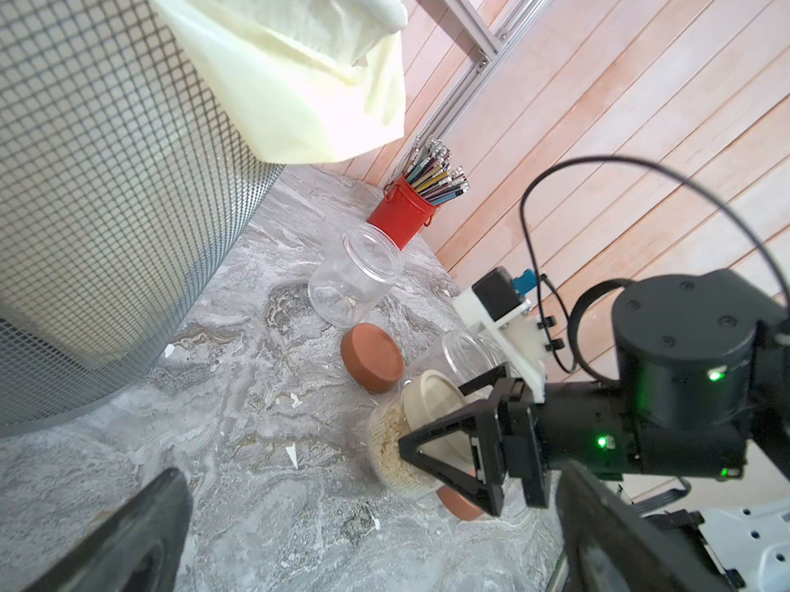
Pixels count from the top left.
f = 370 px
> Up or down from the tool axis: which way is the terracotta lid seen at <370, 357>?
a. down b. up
a.
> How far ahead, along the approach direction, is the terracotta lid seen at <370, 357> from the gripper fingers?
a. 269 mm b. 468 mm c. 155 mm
a.
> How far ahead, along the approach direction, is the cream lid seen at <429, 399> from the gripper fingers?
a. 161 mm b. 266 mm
a.
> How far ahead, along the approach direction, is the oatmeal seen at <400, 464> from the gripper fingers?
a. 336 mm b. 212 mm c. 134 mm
c.
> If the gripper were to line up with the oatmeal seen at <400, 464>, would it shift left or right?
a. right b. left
a.
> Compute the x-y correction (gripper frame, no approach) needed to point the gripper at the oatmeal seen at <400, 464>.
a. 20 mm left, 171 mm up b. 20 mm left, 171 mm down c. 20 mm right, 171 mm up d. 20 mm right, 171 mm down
d.
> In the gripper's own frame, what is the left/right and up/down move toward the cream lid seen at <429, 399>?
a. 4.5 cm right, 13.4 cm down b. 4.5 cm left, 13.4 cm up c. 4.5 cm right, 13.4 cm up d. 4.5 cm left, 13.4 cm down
a.
